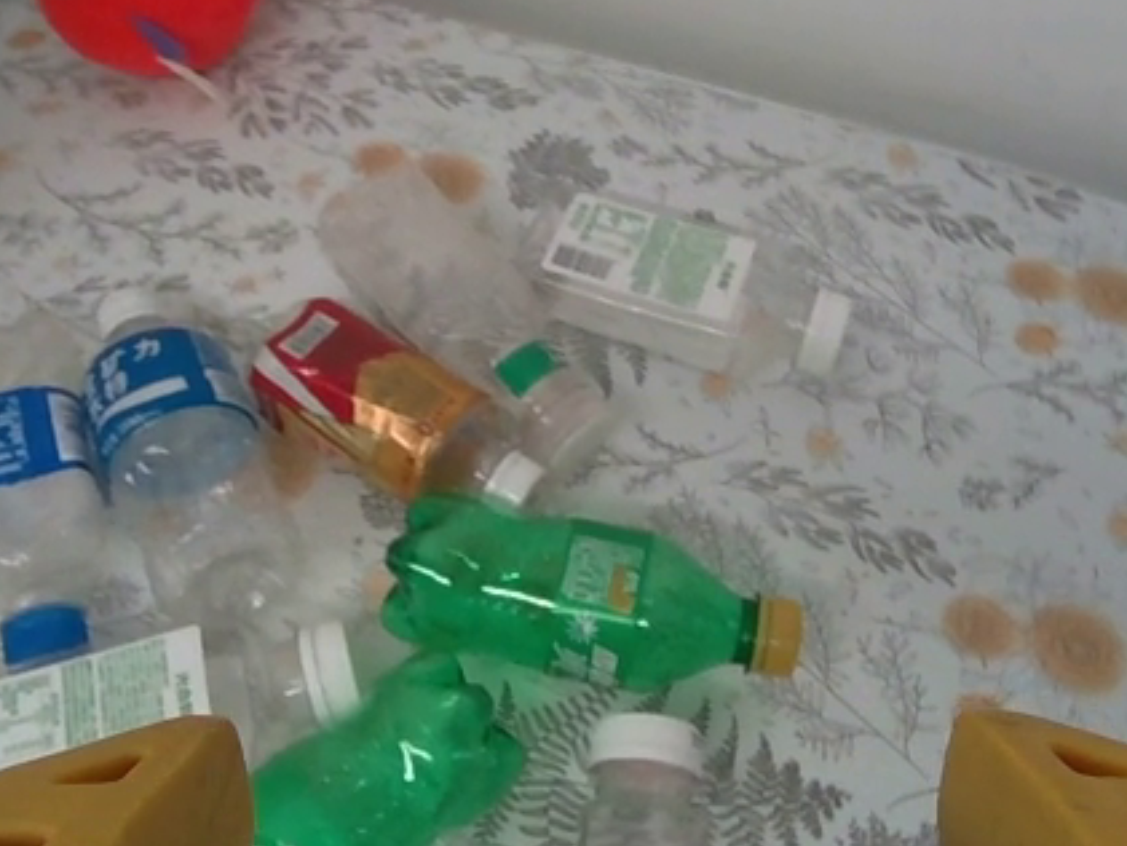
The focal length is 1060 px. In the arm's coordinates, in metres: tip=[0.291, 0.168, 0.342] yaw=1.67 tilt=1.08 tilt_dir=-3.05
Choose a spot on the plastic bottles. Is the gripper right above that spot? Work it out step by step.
Plastic bottles: pixel (574, 595)
Where the gripper would land: below the image
Gap right in the image ≈ -0.003 m
Gap up in the image ≈ 0.135 m
Image right, in the arm's axes = (cos(yaw), sin(yaw)) = (cos(1.67), sin(1.67)) = (-0.099, 0.995)
Image up, in the arm's axes = (-sin(yaw), cos(yaw)) = (-0.995, -0.099)
Move = gap right * image right + gap up * image up = -0.003 * (-0.099, 0.995) + 0.135 * (-0.995, -0.099) = (-0.134, -0.016) m
Goal = tip + move = (0.291, 0.168) + (-0.134, -0.016) = (0.157, 0.152) m
Distance to move = sqrt((-0.134)^2 + (-0.016)^2) = 0.135 m
Lined up (within 0.02 m)? 0.135 >= 0.02, so no
